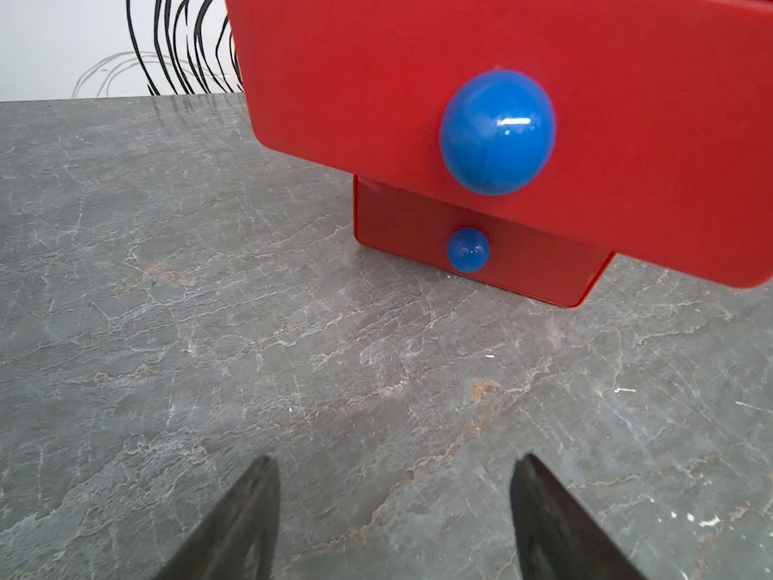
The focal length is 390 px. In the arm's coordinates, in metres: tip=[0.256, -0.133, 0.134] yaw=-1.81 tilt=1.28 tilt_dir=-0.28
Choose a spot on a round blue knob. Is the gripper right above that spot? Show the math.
Round blue knob: at (499, 120)
Where the gripper would land: (358, 577)
Gap right in the picture ≈ 0.019 m
Gap up in the picture ≈ 0.056 m
Picture right, in the arm's axes = (cos(yaw), sin(yaw)) = (cos(-1.81), sin(-1.81)) = (-0.237, -0.972)
Picture up, in the arm's axes = (-sin(yaw), cos(yaw)) = (0.972, -0.237)
Move = gap right · picture right + gap up · picture up = 0.019 · (-0.237, -0.972) + 0.056 · (0.972, -0.237) = (0.050, -0.032) m
New position = tip + move = (0.256, -0.133) + (0.050, -0.032) = (0.306, -0.165) m
Distance to move = √(0.050² + (-0.032)²) = 0.059 m
Lined up (within 0.02 m)? 0.059 ≥ 0.02, so no
